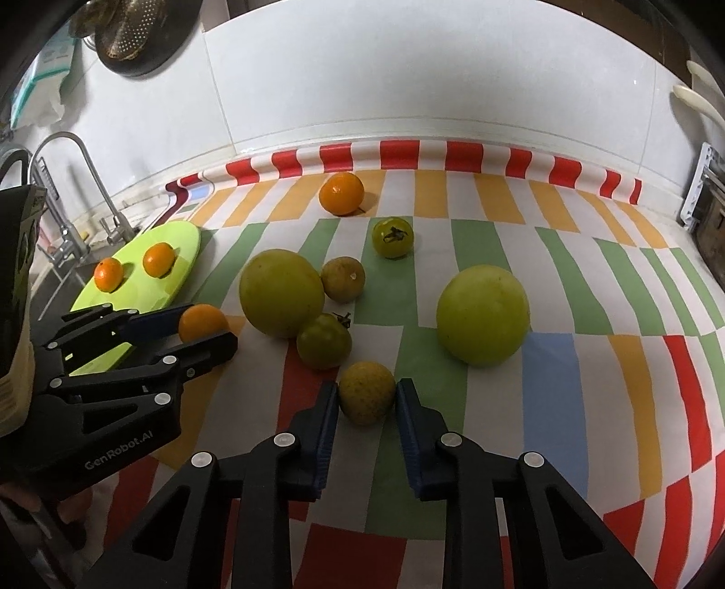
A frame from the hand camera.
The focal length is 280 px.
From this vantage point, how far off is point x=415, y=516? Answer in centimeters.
9.4 centimeters.
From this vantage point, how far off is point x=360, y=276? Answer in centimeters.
16.4 centimeters.
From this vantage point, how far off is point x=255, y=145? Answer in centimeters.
30.8 centimeters.
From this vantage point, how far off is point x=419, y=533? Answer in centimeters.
8.8 centimeters.
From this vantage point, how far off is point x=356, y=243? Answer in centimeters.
21.2 centimeters.
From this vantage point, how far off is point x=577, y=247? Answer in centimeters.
18.7 centimeters.
